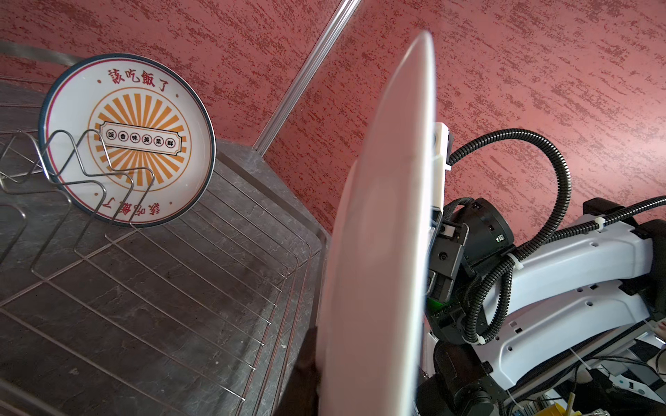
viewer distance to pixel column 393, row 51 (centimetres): 69.1
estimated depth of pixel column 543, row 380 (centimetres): 56.9
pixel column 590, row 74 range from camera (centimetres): 53.0
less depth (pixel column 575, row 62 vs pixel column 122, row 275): pixel column 122, row 275
